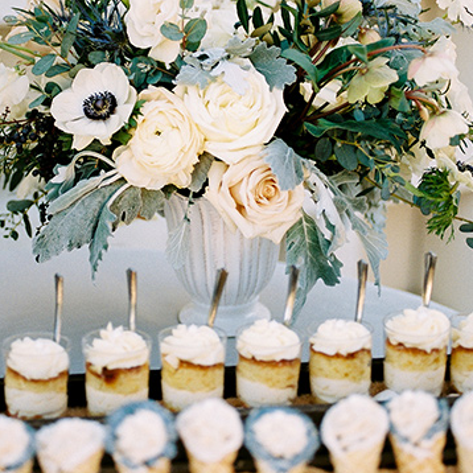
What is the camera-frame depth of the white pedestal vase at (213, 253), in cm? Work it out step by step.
Opposite edges: (203, 198), (203, 323)
Actual size across the view ≈ 14.4 cm
Size in the image = 323 - 198 = 125 px
Focal length ≈ 1120 px
Distance = focal length * actual size / size in the image = 1120 * 14.4 / 125 = 129.0 cm
